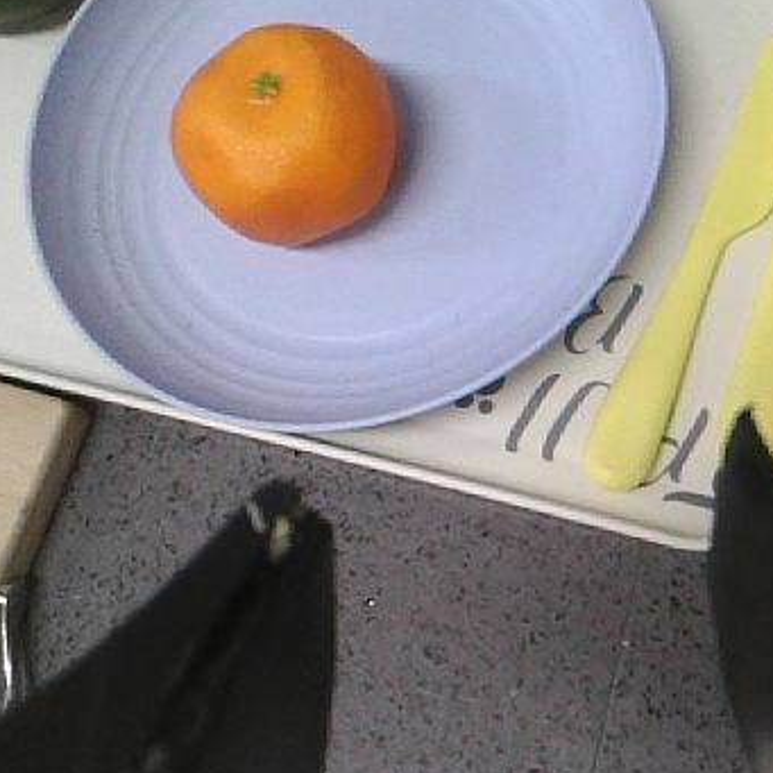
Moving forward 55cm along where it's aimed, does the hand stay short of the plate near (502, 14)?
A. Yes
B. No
B
